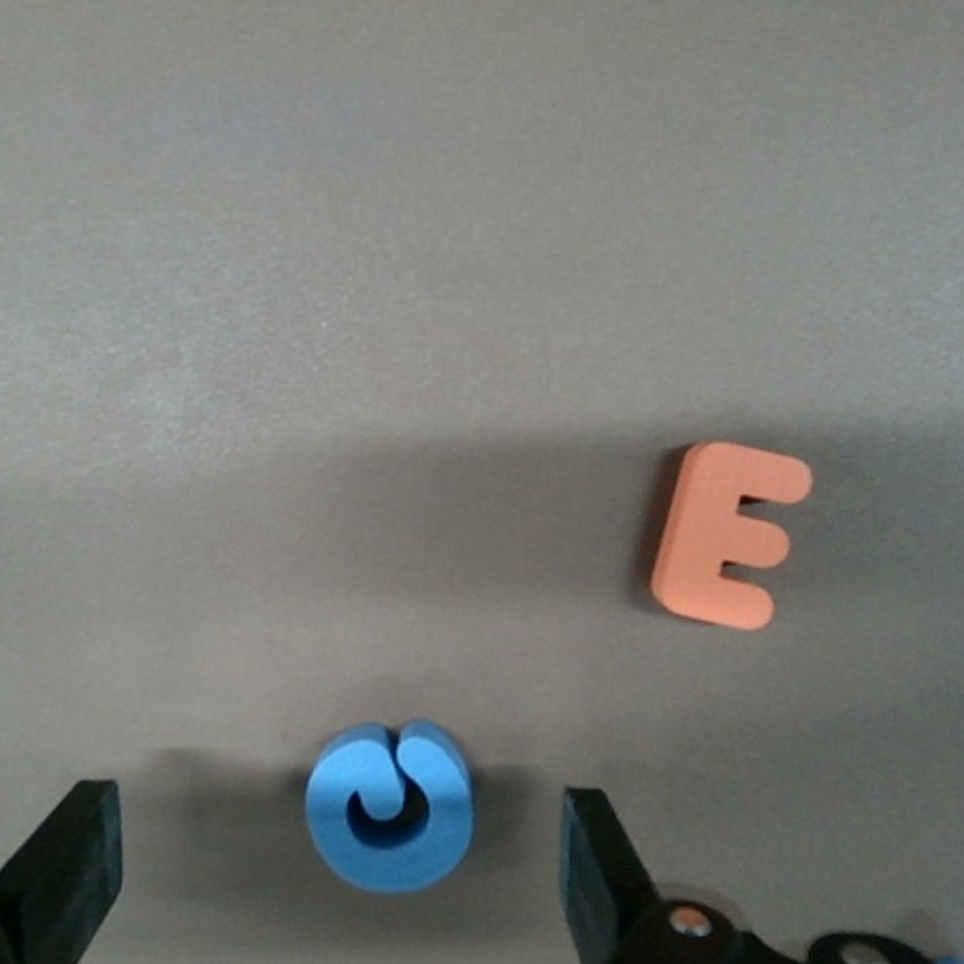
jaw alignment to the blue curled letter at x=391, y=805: 0.010 m right / 0.009 m up
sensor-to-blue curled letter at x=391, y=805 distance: 0.156 m
